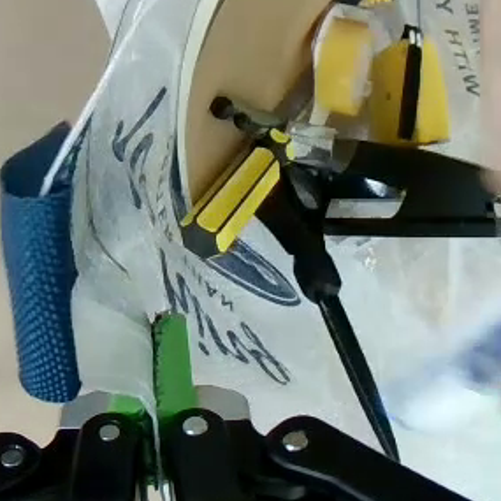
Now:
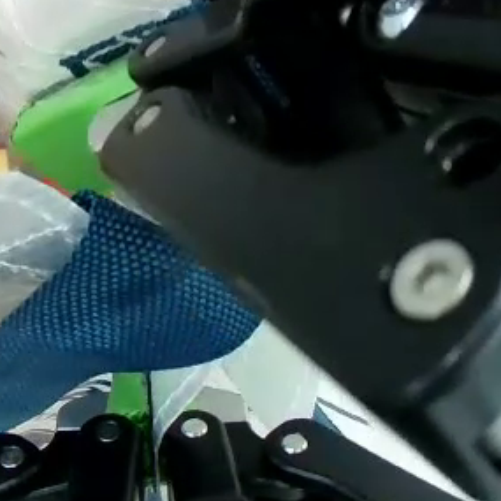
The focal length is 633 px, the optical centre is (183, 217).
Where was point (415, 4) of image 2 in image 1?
moved
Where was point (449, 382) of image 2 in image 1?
on the gripper
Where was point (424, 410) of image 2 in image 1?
on the gripper
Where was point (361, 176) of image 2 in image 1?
on the gripper
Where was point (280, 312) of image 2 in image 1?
on the gripper
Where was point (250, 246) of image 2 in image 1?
on the gripper
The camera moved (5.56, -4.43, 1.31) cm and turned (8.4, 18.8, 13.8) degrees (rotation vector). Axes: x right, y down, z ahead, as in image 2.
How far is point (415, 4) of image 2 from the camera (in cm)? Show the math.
In image 1: it moved, so can't triangulate
Estimated depth ≈ 6.0 cm
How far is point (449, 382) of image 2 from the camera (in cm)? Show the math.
In image 1: it moves with the camera, so can't triangulate
Estimated depth ≈ 3.7 cm
